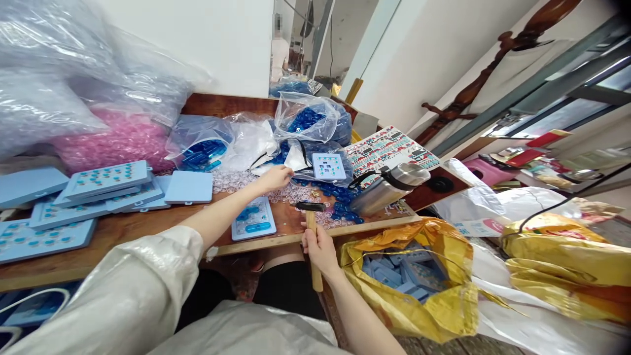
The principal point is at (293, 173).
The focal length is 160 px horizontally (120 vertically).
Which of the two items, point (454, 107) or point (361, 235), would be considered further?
point (454, 107)

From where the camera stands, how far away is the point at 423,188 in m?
0.460

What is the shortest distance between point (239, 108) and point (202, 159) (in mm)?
371

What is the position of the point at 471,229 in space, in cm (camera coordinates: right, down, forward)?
(120.1, 50.2, 105.4)

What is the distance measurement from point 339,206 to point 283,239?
8.08 inches

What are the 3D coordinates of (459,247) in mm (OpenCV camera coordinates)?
(465, 274, 438)

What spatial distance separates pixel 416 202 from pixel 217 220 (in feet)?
1.846

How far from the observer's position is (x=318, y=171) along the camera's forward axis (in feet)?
1.643

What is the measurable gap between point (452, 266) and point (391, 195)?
0.326 meters

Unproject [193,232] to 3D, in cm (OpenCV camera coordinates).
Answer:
(-14.7, 11.6, 22.9)

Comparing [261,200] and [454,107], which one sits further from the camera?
[454,107]

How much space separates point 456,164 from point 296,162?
3.924 ft

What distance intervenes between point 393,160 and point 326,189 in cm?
23.7

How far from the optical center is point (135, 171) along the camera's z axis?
14.36 inches

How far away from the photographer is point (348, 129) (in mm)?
572

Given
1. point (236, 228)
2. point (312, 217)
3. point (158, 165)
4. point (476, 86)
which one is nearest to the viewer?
point (312, 217)

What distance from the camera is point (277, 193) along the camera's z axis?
1.551 ft

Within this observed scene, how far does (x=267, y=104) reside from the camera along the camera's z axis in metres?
0.712

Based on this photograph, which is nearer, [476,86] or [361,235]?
[361,235]

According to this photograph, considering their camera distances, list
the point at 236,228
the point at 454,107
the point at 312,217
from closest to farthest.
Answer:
the point at 312,217 → the point at 236,228 → the point at 454,107

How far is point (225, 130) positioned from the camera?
504 millimetres

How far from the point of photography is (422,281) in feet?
1.616

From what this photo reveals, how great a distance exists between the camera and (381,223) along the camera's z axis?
44.6 cm
